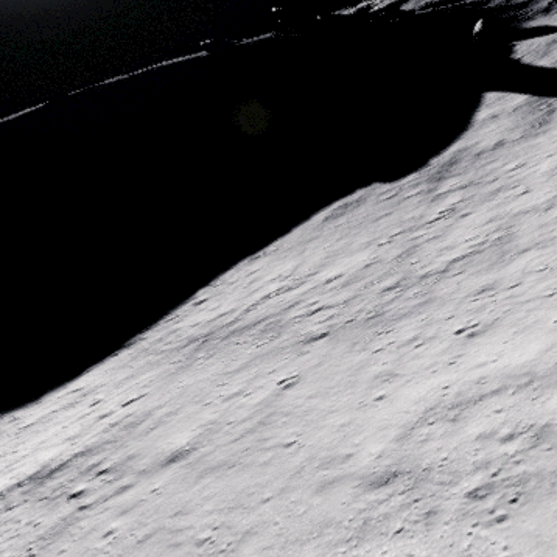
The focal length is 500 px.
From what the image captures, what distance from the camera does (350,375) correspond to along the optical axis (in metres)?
16.9

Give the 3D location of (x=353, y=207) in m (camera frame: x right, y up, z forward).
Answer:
(5.52, 5.20, 35.33)

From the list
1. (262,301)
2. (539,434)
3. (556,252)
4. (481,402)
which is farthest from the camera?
(262,301)

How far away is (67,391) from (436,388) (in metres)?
24.2

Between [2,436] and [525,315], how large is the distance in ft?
90.9

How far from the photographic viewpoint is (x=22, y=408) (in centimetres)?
3224

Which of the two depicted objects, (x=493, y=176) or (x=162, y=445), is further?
(x=493, y=176)

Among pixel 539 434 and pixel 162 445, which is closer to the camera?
pixel 539 434

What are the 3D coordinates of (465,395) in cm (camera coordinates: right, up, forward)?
(494, -299, 1331)

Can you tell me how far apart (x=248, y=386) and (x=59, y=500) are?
7.38 m

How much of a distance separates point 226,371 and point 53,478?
7.56 meters

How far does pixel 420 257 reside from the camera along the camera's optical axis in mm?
22955

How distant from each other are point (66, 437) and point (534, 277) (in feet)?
70.4

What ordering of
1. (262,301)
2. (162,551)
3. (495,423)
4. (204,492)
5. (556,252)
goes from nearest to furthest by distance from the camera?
(495,423)
(162,551)
(204,492)
(556,252)
(262,301)

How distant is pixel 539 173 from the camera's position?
2586 cm

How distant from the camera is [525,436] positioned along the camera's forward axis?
11222 mm

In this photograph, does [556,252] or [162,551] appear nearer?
[162,551]

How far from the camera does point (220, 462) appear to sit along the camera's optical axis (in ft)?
53.2

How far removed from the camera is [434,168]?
35302mm

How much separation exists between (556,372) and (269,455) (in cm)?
809

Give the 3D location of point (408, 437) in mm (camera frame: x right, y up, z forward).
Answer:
(3308, -3902, 13058)

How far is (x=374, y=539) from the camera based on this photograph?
1104 cm

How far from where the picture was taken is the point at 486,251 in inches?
805
